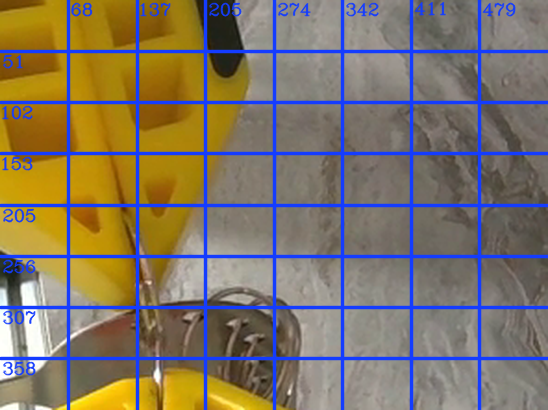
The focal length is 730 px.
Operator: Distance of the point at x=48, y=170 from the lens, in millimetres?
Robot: 106
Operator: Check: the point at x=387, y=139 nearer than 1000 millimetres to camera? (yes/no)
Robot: Yes.
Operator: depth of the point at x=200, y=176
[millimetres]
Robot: 115
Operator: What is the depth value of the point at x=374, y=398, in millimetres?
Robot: 405
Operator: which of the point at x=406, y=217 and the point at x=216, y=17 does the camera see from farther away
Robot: point at x=406, y=217
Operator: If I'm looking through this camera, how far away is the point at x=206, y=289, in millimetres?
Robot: 438
